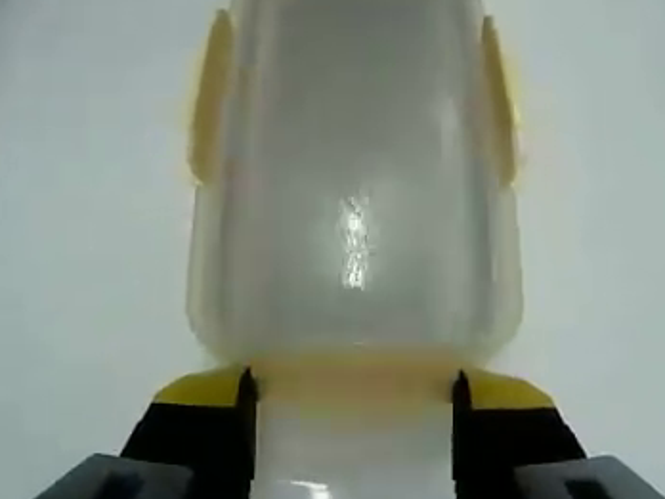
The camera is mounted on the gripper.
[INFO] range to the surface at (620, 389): 142mm.
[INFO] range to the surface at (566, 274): 147mm.
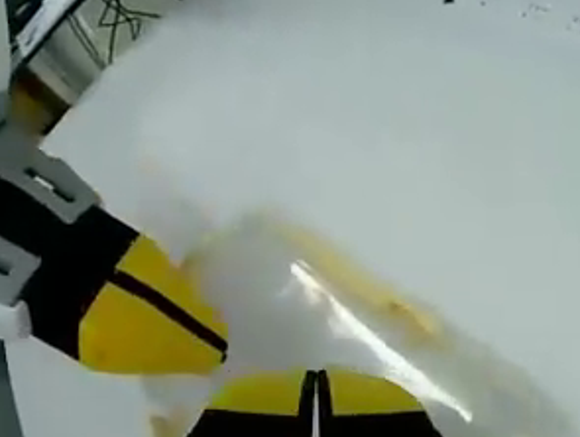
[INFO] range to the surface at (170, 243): 335mm.
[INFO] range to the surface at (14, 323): 105mm.
